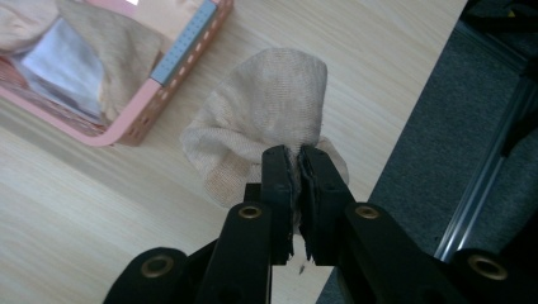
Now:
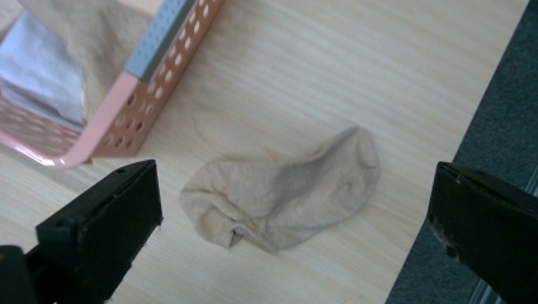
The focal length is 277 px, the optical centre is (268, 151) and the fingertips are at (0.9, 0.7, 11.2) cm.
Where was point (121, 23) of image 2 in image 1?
[140, 39]
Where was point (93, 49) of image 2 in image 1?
[119, 58]
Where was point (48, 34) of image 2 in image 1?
[75, 41]
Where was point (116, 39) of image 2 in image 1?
[135, 51]
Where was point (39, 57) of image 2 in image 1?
[66, 59]
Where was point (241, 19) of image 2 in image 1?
[232, 43]
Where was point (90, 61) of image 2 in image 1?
[117, 67]
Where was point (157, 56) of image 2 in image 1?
[175, 69]
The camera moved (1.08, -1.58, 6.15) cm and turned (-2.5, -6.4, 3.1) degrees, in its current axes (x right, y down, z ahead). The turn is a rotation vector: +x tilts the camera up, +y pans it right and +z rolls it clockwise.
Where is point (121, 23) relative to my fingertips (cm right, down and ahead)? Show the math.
In image 1: (140, 39)
Lens distortion: small
Corrected for the turn = (140, 39) rotated by (2.5, 6.4, -3.1) degrees = (168, 36)
Parallax in x = 168 - 121 = 47 px
Pixels from centre = 168 - 268 = -100 px
Depth = (focal length × move right - pixels from centre × move ahead) / parallax = (277 × 1.08 - (-100) × 6.15) / 47 = (299.16 - (-615)) / 47 = 914.16 / 47 = 19.5 cm
Right of the camera ≈ -10.5 cm
Down from the camera ≈ -9.1 cm
From the fingertips = (right, down, depth) - fingertips = (-10.5, -9.1, 19.5) - (0.9, 0.7, 11.2) = (-11.4, -9.8, 8.3) cm
If I closed now, would that point be between the fingertips? no
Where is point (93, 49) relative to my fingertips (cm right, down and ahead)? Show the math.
In image 1: (119, 58)
Lens distortion: small
Corrected for the turn = (119, 58) rotated by (2.5, 6.4, -3.1) degrees = (150, 57)
Parallax in x = 150 - 93 = 57 px
Pixels from centre = 150 - 268 = -118 px
Depth = (focal length × move right - pixels from centre × move ahead) / parallax = (277 × 1.08 - (-118) × 6.15) / 57 = (299.16 - (-725.7)) / 57 = 1024.86 / 57 = 18.0 cm
Right of the camera ≈ -11.6 cm
Down from the camera ≈ -6.7 cm
From the fingertips = (right, down, depth) - fingertips = (-11.6, -6.7, 18.0) - (0.9, 0.7, 11.2) = (-12.5, -7.4, 6.8) cm
If I closed now, would that point be between the fingertips? no
